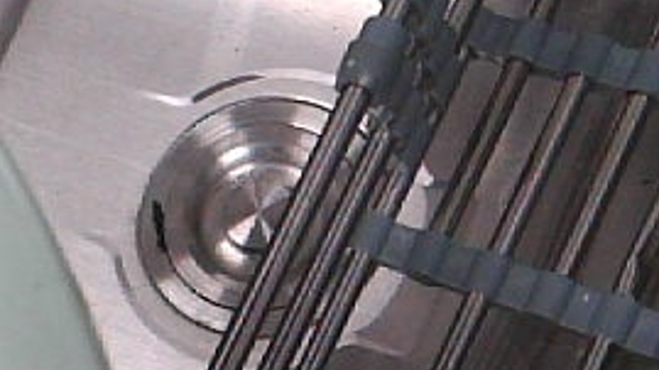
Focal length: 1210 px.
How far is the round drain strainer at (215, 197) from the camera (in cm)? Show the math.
True size ≈ 9.5 cm
Edge pixels: (166, 297), (267, 95)
Size in pixels = sqrt((267 - 166)^2 + (297 - 95)^2) = 226 px
Depth = focal length * true size / size in pixels = 1210 * 9.5 / 226 = 50.9 cm
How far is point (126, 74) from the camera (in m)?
0.533
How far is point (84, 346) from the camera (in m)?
0.126
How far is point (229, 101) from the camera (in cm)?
51.2
